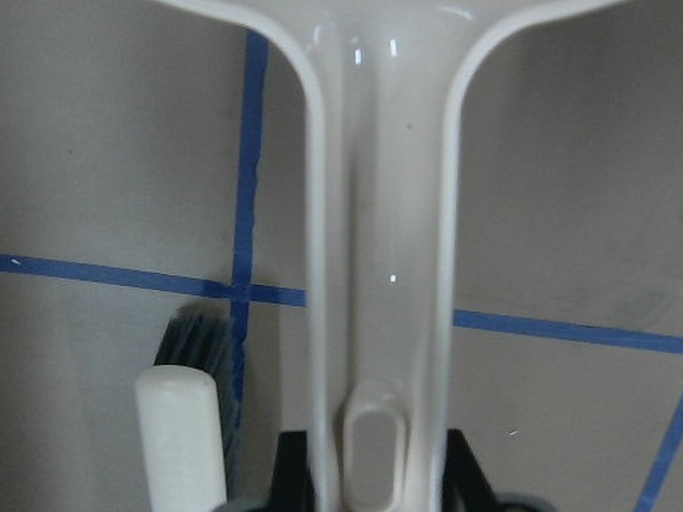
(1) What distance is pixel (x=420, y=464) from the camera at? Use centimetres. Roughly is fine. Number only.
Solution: 14
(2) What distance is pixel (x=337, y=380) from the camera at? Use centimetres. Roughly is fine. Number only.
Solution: 14
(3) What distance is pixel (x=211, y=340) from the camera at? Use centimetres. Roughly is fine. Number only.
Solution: 31
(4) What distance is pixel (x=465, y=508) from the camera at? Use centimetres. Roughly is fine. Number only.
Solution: 12
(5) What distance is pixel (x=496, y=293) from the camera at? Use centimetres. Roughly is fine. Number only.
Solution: 31
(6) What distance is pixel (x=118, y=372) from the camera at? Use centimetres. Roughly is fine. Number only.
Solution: 34
